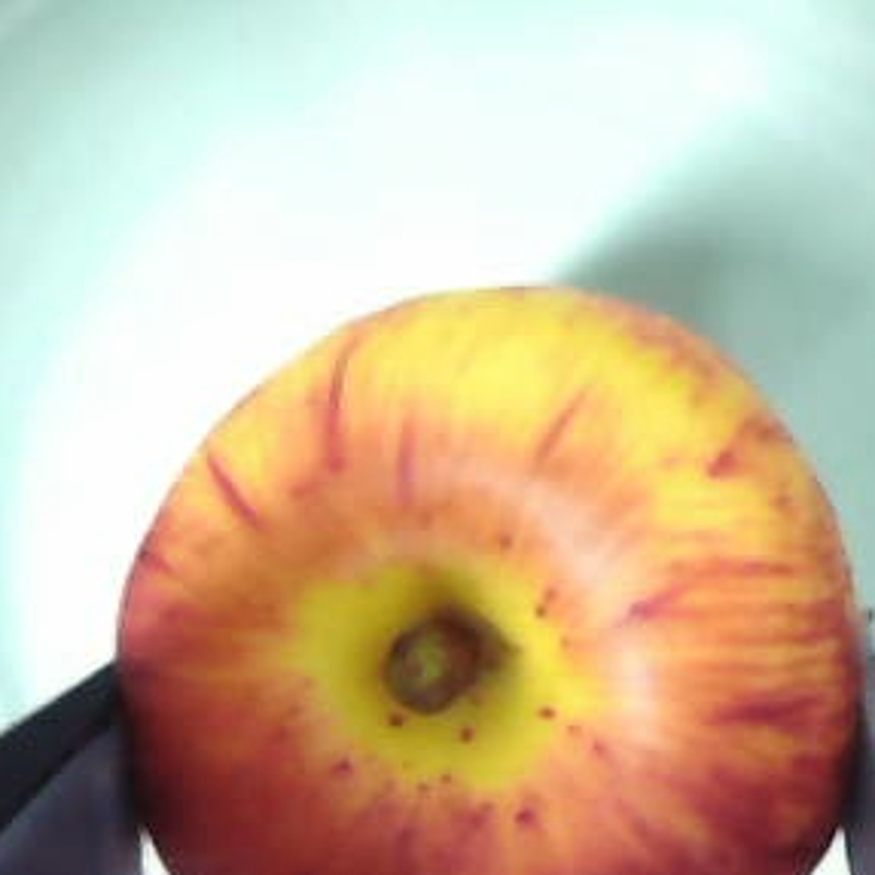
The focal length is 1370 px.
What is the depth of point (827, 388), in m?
0.186
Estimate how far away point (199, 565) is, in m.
0.113
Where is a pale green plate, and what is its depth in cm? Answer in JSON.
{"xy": [653, 44], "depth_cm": 18.1}
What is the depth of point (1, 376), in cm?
19.0
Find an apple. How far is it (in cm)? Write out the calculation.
Position in the image: (492, 638)
Endpoints: (130, 727), (860, 618)
Span in the image = sqrt((860 - 130)^2 + (727 - 618)^2) = 738 px
Real span: about 6.1 cm
Distance from the camera = focal length * real span / span in the image = 1370 * 6.1 / 738 = 11.3 cm
